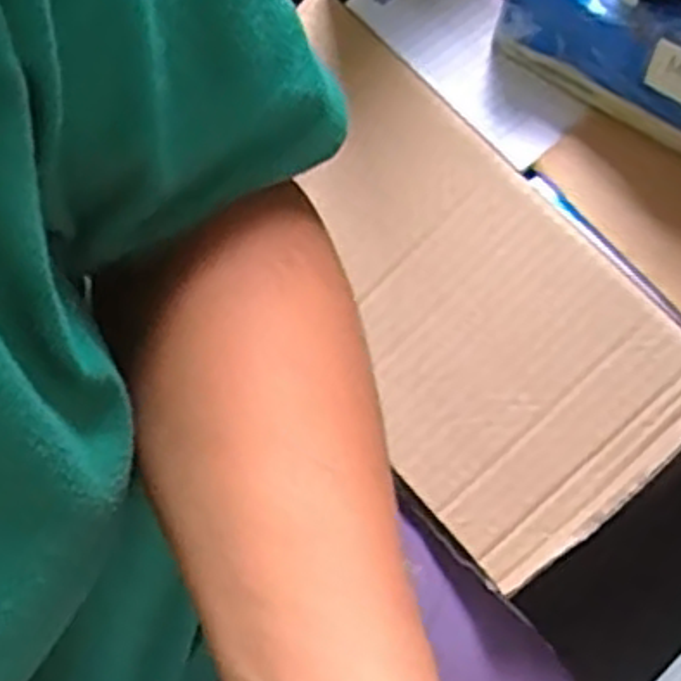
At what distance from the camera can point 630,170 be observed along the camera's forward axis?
479 mm

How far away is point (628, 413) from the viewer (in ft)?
1.447

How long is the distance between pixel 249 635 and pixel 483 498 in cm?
22.7

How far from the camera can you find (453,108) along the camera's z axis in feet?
1.660

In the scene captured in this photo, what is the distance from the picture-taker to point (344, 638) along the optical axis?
230 mm

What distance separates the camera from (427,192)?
48.2cm

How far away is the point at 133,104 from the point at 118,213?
0.100 feet

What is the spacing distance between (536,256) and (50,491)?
0.298m

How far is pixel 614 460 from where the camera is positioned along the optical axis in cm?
43.8

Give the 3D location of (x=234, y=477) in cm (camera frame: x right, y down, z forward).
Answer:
(-2.8, 3.7, 25.9)

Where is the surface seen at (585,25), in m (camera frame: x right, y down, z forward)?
(0.112, -0.143, 0.455)

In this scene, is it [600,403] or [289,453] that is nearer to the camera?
[289,453]

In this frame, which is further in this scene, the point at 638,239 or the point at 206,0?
the point at 638,239

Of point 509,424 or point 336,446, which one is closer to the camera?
point 336,446

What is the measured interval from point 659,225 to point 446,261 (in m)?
0.104

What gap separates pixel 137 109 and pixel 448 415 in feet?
0.855

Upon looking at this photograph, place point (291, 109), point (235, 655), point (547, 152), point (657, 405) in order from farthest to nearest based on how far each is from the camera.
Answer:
point (547, 152)
point (657, 405)
point (291, 109)
point (235, 655)

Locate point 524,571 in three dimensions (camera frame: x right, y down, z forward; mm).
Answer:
(84, 105, 439)

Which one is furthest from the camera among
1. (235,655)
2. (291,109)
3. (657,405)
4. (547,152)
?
(547,152)

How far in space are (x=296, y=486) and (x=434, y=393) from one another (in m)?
0.225

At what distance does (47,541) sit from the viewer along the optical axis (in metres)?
0.234

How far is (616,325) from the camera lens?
0.451 meters

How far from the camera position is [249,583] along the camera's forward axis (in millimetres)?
246
